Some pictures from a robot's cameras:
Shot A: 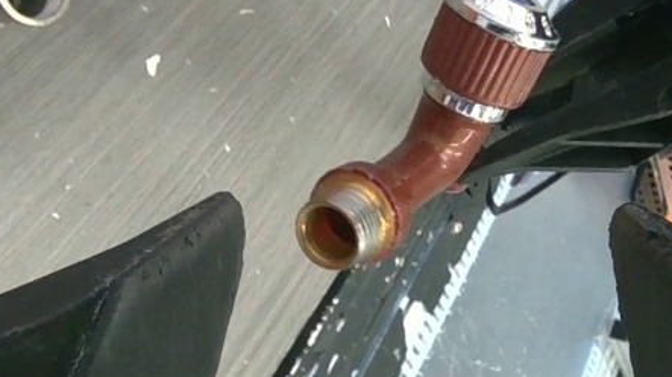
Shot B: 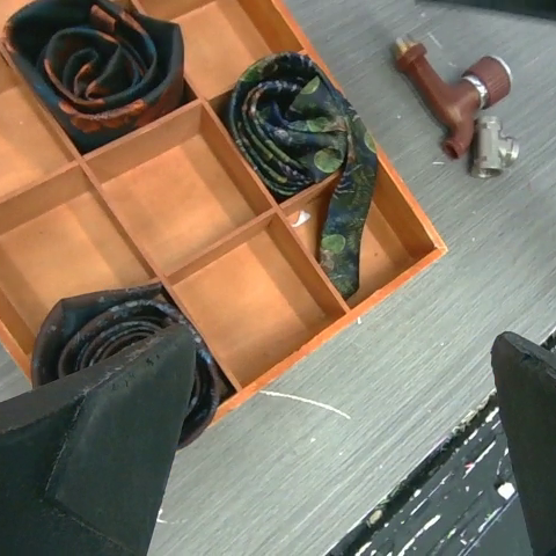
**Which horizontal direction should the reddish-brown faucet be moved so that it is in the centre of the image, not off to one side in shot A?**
left

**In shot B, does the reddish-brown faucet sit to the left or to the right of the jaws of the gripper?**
right

